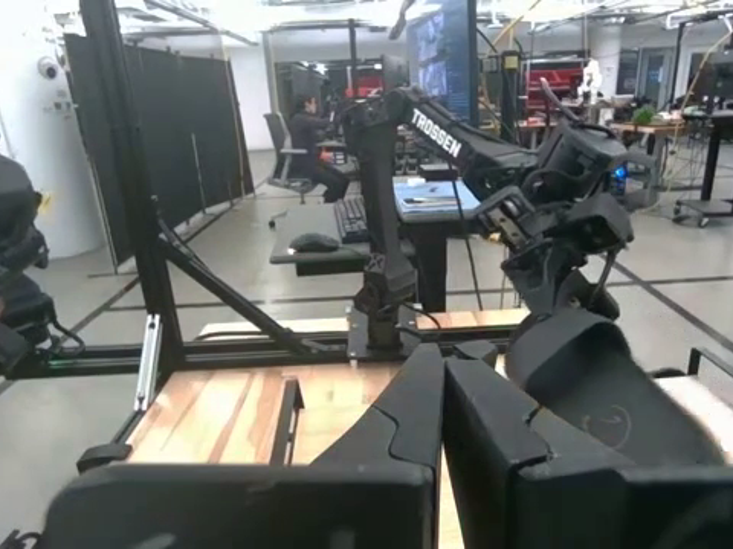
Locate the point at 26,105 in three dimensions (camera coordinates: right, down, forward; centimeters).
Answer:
(-246.5, -122.6, 370.7)

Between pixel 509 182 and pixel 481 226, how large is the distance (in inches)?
3.94

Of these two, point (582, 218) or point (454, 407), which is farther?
point (582, 218)

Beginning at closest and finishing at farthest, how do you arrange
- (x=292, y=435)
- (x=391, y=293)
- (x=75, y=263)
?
(x=292, y=435), (x=391, y=293), (x=75, y=263)

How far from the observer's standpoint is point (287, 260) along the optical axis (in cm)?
122.4

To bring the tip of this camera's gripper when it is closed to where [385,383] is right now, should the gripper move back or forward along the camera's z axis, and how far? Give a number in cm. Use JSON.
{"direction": "forward", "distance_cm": 67.5}

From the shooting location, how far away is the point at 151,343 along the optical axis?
80.4cm

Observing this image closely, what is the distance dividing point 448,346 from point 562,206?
41.4 cm

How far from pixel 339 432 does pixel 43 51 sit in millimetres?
4309

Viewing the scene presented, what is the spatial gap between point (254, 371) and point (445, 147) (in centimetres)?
48.5

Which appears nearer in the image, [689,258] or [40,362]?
[40,362]

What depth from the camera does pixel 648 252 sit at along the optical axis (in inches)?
147.02

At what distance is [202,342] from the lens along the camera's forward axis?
929 mm

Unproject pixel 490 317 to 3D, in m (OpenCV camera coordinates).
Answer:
(0.243, 0.085, 0.953)

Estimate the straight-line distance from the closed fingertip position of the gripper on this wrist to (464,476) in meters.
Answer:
0.030

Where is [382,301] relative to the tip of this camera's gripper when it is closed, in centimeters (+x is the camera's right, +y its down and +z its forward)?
(1.1, 2.4, 69.7)

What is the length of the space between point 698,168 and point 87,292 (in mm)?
5675

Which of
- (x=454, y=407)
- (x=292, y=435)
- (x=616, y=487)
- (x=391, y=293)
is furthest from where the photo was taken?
(x=391, y=293)

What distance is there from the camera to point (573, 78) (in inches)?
173.47

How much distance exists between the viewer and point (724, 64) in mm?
3897

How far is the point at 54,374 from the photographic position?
0.863m

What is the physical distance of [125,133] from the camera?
719 mm

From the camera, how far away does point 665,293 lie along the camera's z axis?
304.8 cm

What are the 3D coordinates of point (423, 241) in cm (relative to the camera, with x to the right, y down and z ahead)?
(14.7, -8.3, 125.4)

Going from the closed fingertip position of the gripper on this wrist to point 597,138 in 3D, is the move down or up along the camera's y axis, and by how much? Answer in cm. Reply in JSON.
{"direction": "up", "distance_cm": 16.2}

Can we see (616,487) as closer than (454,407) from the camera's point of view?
Yes

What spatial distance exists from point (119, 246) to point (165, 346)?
3634 mm
